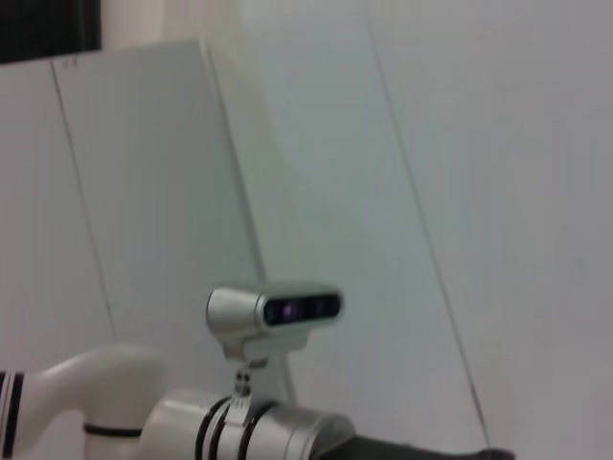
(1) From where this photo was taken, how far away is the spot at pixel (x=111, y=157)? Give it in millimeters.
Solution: 1306
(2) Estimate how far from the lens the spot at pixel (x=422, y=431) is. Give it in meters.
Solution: 0.823
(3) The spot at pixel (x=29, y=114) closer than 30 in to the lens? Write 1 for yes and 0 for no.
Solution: 0
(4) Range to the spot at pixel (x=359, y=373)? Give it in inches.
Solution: 38.2
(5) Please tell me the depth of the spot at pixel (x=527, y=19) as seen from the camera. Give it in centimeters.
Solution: 49.2
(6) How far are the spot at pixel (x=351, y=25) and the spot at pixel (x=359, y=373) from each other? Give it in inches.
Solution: 21.7
